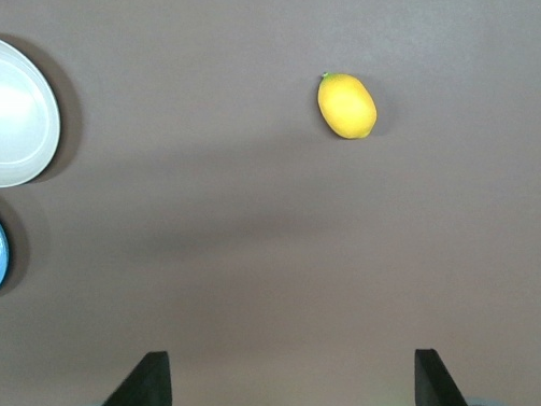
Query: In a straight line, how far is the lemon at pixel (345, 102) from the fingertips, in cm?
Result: 38 centimeters.
